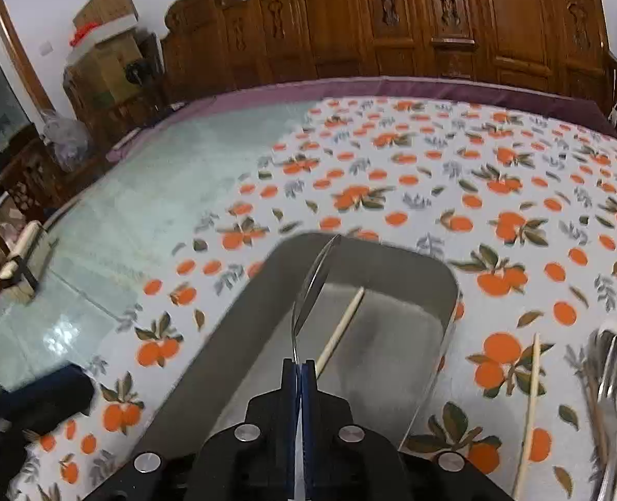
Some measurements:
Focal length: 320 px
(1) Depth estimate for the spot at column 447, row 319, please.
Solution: About 181 mm
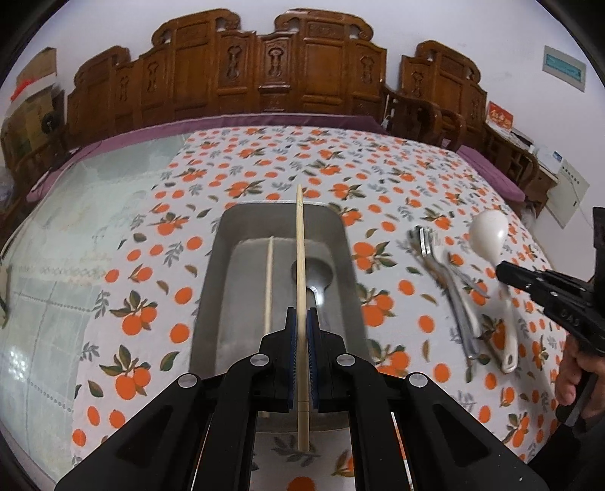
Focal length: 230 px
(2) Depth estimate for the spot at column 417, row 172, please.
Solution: About 448 mm
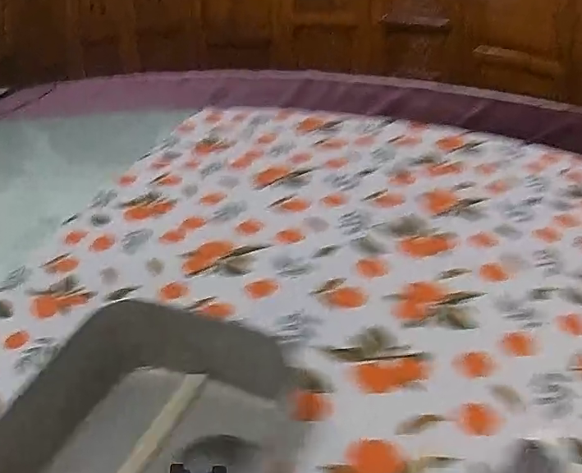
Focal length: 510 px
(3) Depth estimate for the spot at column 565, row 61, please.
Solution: About 1003 mm
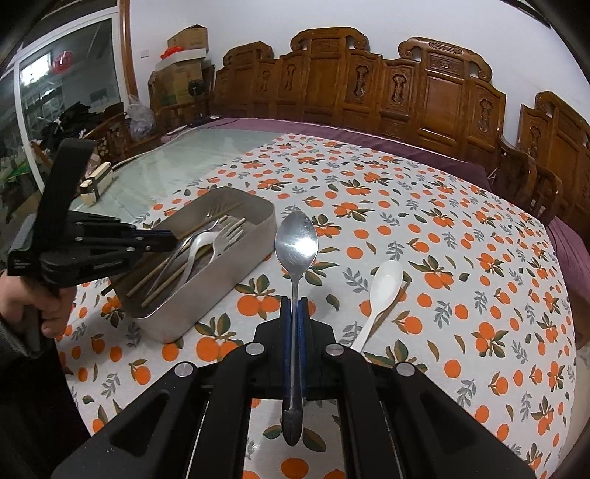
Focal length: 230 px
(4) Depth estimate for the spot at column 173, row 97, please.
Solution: About 1383 mm
